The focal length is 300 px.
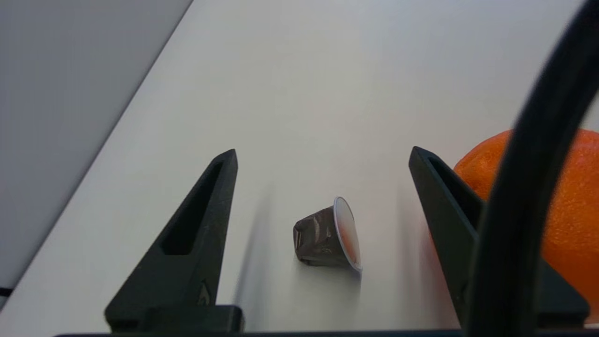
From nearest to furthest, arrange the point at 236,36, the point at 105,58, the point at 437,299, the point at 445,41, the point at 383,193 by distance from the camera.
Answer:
the point at 437,299
the point at 383,193
the point at 105,58
the point at 445,41
the point at 236,36

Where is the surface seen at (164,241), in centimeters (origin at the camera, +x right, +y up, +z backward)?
(-3.7, -1.8, -7.9)

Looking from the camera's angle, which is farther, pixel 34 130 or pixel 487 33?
pixel 487 33

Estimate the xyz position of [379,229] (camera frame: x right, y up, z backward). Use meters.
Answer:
(0.042, -0.032, -0.169)

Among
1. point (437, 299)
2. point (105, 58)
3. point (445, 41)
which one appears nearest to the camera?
point (437, 299)

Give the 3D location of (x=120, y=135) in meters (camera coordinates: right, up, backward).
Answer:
(-0.134, 0.027, -0.219)

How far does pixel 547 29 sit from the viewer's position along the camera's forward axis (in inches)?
9.27

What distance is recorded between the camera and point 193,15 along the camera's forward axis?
29.0 centimetres

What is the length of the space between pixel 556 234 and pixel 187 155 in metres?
0.198

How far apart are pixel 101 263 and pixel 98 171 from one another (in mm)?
67

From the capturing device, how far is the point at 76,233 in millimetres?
185

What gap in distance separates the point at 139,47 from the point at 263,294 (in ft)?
0.686

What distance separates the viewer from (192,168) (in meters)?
0.202

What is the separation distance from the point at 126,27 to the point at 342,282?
229 mm

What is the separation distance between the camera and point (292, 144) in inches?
8.00

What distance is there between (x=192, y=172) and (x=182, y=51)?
0.417 feet

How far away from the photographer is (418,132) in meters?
0.200

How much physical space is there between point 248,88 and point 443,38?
161 mm

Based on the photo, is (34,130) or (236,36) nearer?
(34,130)

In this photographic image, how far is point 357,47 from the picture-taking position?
24.5 centimetres

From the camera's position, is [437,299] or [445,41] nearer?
[437,299]

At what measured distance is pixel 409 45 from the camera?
241 mm

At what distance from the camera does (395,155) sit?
19.2 cm
